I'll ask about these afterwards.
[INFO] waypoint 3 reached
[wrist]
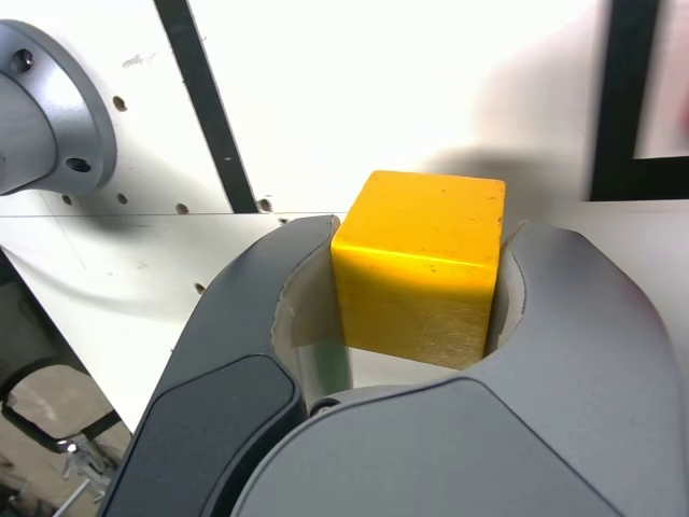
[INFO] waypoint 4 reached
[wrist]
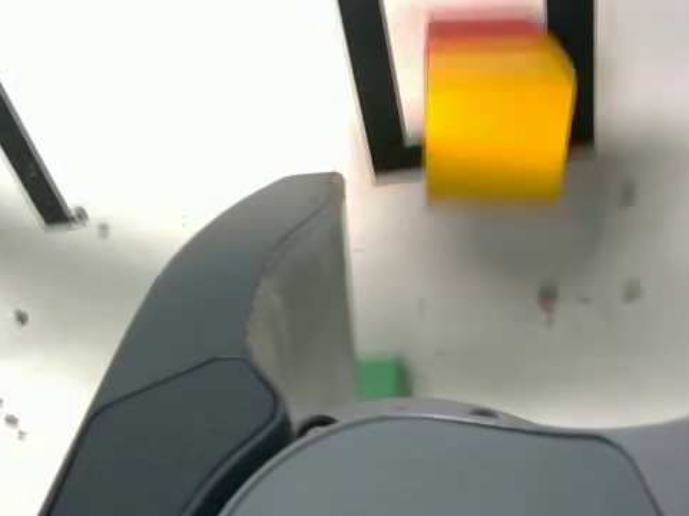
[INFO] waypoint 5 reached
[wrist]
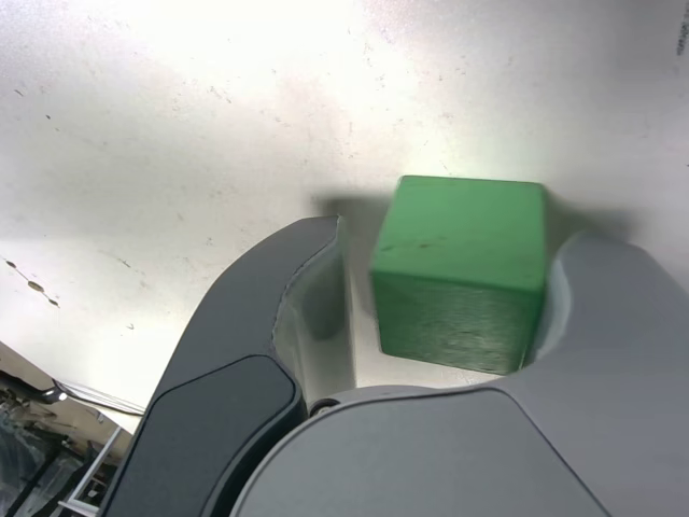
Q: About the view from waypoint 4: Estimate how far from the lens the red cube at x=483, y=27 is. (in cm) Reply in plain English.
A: Close to 21.4 centimetres.
